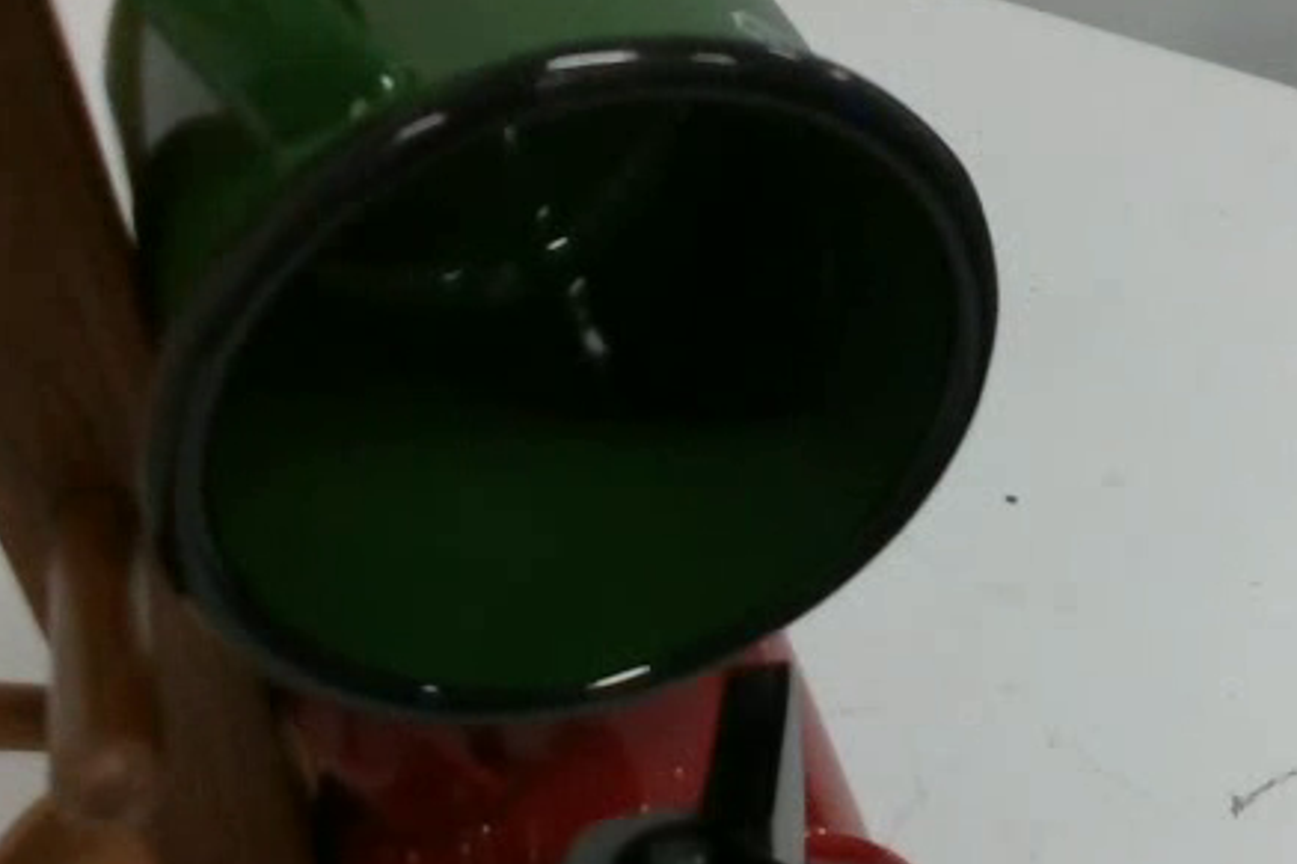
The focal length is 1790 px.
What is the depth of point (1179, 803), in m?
0.424
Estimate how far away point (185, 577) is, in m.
0.177
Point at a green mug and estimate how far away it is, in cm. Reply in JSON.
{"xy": [574, 301], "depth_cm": 24.6}
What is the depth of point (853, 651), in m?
0.437
